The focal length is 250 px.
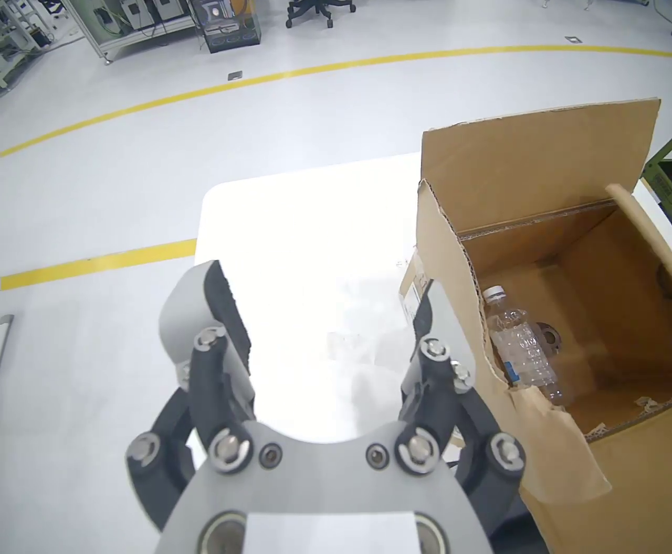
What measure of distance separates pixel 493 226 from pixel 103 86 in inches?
133.75

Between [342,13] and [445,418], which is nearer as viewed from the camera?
[445,418]

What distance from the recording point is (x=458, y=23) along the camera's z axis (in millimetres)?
2053

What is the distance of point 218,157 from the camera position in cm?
155.8

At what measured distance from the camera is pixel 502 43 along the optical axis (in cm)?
187.6

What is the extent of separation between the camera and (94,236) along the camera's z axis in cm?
138.0

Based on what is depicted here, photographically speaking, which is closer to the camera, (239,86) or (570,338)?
(570,338)

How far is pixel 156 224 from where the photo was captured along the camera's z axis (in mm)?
1377

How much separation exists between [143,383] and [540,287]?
1367 mm

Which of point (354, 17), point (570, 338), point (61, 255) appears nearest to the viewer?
point (570, 338)

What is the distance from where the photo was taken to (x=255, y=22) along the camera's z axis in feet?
6.758

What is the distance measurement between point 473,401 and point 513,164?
279mm

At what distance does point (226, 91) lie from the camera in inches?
73.04

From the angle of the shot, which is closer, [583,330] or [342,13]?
[583,330]

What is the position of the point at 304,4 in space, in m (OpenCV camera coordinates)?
(-0.212, -2.588, 2.176)

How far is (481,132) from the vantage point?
9.07 inches

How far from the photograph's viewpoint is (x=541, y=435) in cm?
14.0

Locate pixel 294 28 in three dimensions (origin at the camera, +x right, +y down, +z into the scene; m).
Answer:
(-0.303, -2.350, 2.202)

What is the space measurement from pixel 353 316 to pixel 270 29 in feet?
10.166

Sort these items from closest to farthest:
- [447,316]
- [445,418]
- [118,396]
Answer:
[445,418]
[447,316]
[118,396]

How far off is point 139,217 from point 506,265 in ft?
5.720

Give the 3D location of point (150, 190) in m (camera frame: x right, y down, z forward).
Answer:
(-1.083, -0.552, 1.491)

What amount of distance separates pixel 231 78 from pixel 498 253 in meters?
2.437
